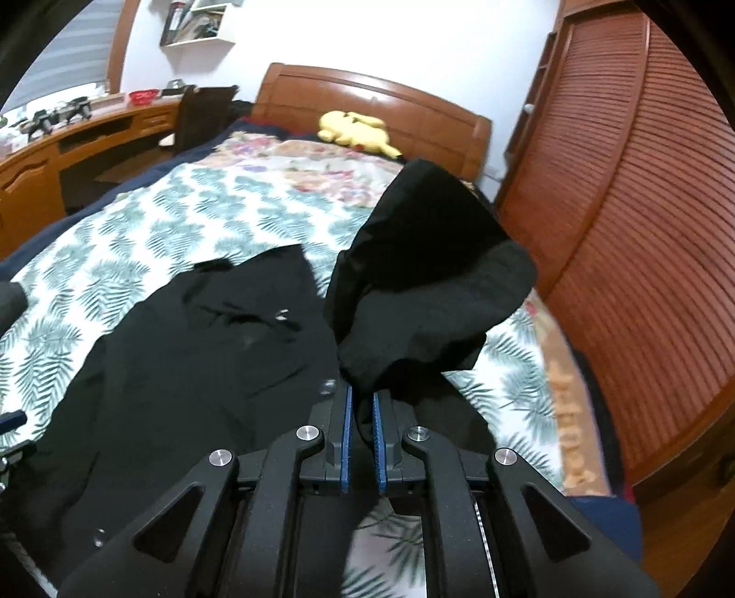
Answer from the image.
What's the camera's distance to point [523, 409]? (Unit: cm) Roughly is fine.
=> About 38 centimetres.
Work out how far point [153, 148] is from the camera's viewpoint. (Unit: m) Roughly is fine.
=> It's about 1.14 metres away.
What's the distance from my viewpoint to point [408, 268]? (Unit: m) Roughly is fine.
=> Close to 0.13 metres.
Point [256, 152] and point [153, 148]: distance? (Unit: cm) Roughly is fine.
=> About 74 centimetres, straight-line.
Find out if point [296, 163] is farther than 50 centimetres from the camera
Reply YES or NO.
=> YES.
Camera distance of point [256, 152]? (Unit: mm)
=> 1151 millimetres, roughly.
